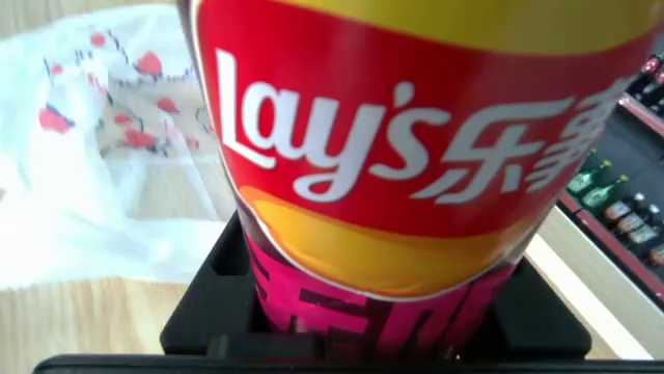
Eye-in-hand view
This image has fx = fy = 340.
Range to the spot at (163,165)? The spot at (163,165) is at a depth of 32.5cm.
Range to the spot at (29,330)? Measured from the camera, the spot at (29,330) is 19.7cm away.
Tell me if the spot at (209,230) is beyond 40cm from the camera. no
